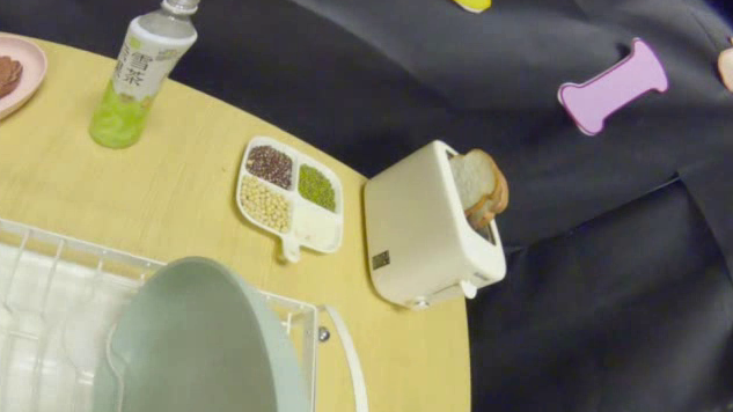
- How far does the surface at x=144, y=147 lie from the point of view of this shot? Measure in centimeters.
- 40.1 cm
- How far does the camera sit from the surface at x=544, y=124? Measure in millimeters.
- 708 mm
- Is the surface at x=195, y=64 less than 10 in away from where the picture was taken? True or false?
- false
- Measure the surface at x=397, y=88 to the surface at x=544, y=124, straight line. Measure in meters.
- 0.322 m
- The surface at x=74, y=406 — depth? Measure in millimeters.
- 181 mm
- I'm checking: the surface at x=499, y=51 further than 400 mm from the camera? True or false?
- true
